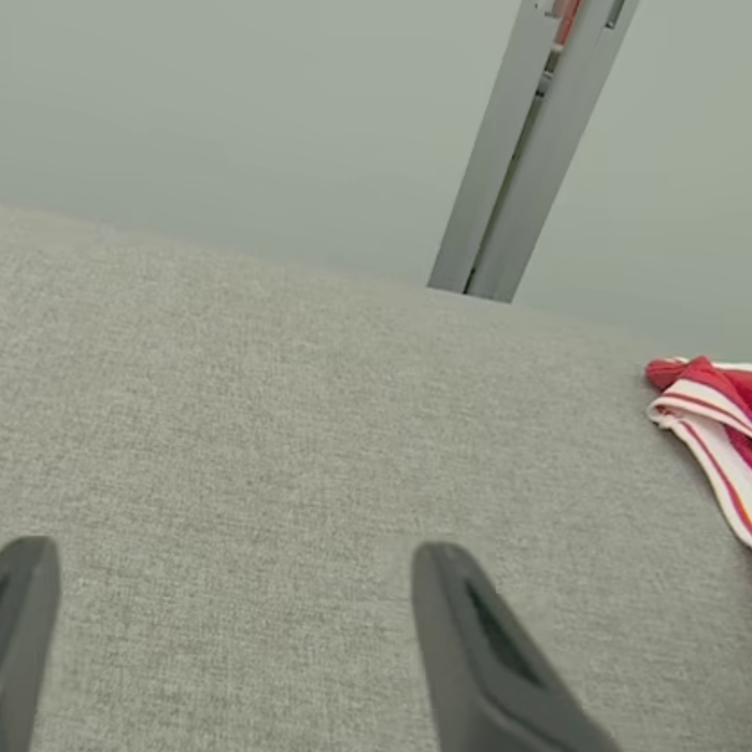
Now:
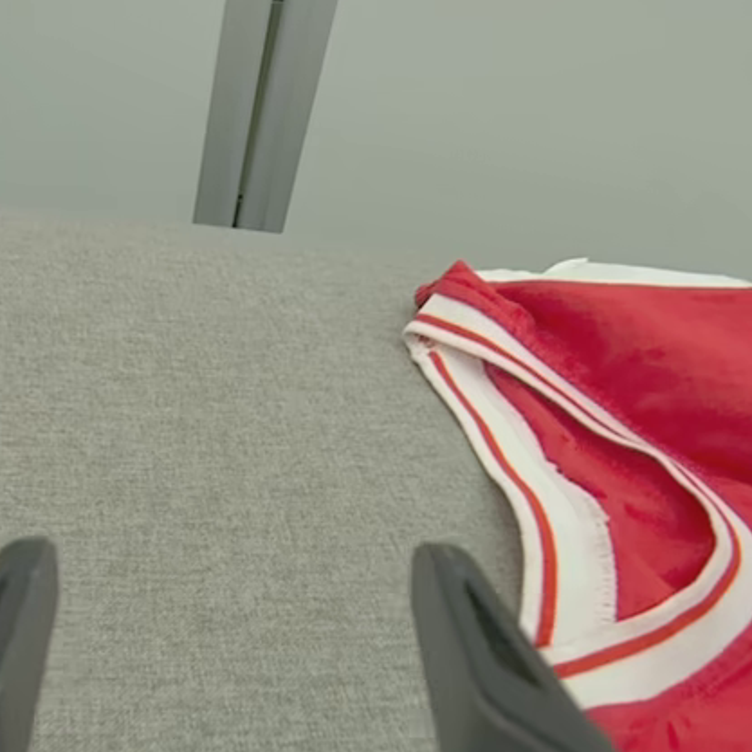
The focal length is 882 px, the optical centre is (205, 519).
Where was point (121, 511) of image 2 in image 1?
[429, 519]
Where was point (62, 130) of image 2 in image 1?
[320, 198]
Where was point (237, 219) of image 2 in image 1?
[467, 287]
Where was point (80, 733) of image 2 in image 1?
[409, 676]
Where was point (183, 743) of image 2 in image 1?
hidden
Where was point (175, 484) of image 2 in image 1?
[470, 505]
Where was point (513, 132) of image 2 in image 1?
[750, 235]
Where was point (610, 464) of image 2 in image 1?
out of view
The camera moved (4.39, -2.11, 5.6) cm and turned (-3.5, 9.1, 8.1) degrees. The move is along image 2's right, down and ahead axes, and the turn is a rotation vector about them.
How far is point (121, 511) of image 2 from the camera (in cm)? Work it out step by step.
Same point in image 1: (429, 519)
Lens distortion: small
Corrected for the turn = (429, 519) rotated by (3.5, -9.1, -8.1) degrees = (279, 445)
Shift in x = 279 - 121 = 158 px
Pixels from centre = 279 - 205 = 74 px
Depth = (focal length · move right - pixels from centre · move ahead) / shift = (882 · 4.39 - 74 · 5.6) / 158 = (3871.98 - 414.4) / 158 = 3457.58 / 158 = 21.9 cm
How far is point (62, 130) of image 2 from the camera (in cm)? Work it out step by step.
Same point in image 1: (320, 198)
Lens distortion: small
Corrected for the turn = (320, 198) rotated by (3.5, -9.1, -8.1) degrees = (130, 134)
Shift in x = 130 - 62 = 68 px
Pixels from centre = 130 - 205 = -75 px
Depth = (focal length · move right - pixels from centre · move ahead) / shift = (882 · 4.39 - (-75) · 5.6) / 68 = (3871.98 - (-420)) / 68 = 4291.98 / 68 = 63.1 cm
